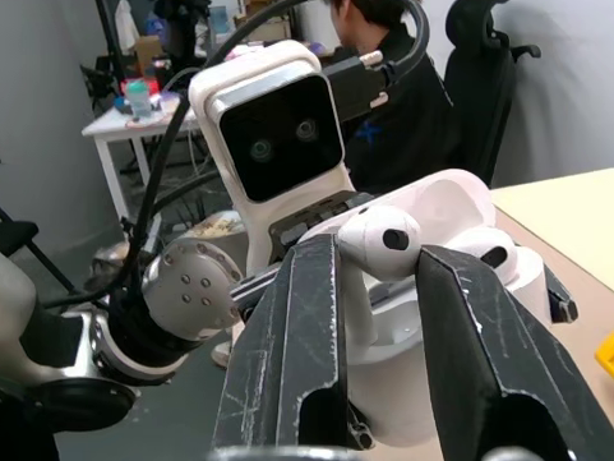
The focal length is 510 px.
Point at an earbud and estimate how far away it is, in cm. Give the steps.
Pixel: (492, 245)
Endpoints: (464, 232), (518, 266)
Size in the image = √((518 − 464)² + (266 − 232)²) = 64 px
Physical size ≈ 1.5 cm
Depth = focal length × physical size ÷ size in the image = 510 × 1.5 ÷ 64 = 12.0 cm
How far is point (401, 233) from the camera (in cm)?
9.8
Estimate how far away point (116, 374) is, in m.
0.308
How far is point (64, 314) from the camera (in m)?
0.310
